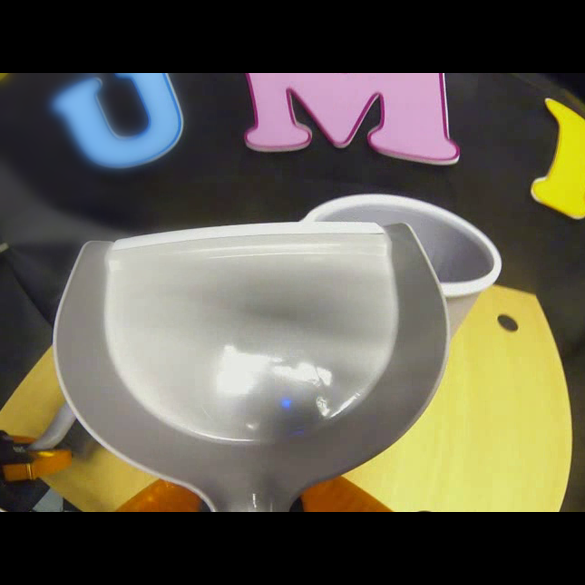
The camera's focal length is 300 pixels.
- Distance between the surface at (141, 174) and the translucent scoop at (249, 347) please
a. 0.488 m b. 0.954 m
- a
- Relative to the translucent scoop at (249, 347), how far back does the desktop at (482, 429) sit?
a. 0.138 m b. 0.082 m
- a
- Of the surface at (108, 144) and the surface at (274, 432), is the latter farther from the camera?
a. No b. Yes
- a
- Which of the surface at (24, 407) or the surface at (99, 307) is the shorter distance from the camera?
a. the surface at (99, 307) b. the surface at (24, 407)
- a
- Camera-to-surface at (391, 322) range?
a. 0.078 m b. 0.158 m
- b
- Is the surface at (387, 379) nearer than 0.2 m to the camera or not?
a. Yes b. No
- a
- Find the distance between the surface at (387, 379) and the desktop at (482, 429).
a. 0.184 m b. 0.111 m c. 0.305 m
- c
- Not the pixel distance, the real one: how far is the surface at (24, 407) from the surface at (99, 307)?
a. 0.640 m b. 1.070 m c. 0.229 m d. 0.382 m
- d
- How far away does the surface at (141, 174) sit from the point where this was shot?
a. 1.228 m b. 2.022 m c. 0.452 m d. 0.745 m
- c
